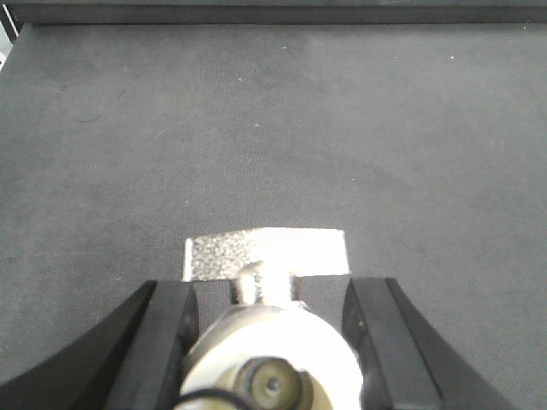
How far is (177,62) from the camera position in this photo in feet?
2.550

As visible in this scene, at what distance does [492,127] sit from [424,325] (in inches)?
27.21

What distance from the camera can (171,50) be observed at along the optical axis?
80.4cm

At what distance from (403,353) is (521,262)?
52.2cm

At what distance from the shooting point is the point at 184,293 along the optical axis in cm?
10.9

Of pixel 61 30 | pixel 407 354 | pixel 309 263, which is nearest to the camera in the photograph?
pixel 407 354

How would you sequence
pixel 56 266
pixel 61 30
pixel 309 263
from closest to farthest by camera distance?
pixel 309 263
pixel 56 266
pixel 61 30

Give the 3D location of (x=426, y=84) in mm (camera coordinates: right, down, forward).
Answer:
(290, -181, 757)

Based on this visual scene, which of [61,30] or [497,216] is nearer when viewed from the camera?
[497,216]

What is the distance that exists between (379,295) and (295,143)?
0.557 metres

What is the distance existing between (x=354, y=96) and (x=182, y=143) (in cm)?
30.5

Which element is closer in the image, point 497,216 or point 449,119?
point 497,216

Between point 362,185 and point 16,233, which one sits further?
point 362,185

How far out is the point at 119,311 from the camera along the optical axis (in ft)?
0.337

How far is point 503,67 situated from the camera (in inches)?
31.54

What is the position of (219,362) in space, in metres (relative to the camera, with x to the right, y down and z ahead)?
(-0.010, 0.039, 0.094)

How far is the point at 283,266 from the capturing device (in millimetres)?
125

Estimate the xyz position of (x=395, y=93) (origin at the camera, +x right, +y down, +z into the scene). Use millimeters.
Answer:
(229, -162, 739)

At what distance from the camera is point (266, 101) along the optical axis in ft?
2.347

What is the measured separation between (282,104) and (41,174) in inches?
15.00

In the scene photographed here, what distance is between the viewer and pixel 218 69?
771mm

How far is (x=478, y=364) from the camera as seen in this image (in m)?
0.439

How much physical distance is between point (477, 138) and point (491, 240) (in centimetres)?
19.9
